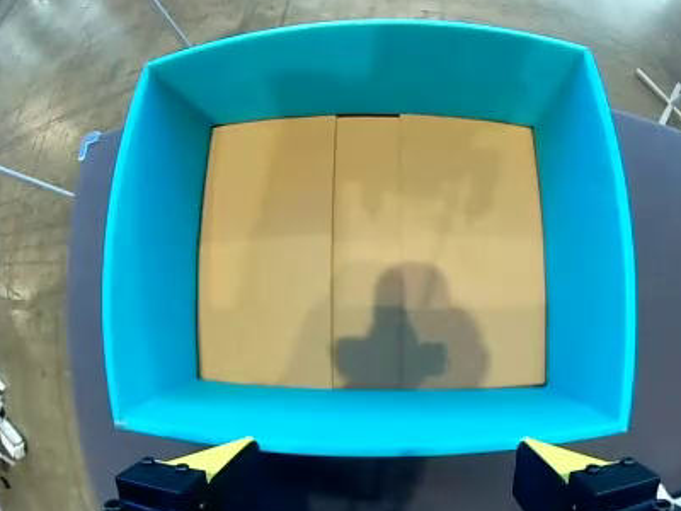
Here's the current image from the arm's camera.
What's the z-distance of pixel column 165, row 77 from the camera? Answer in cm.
27.8 cm
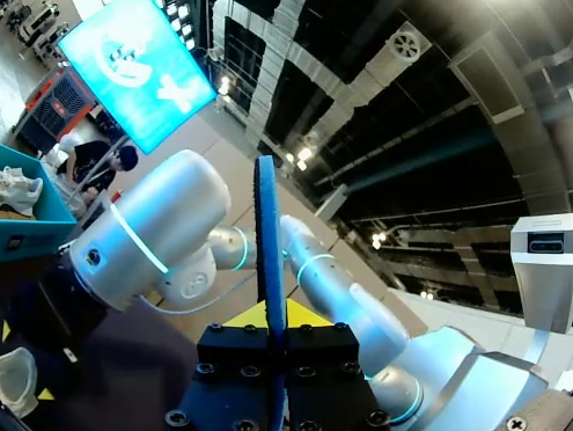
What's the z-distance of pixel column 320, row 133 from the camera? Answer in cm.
723.1 cm
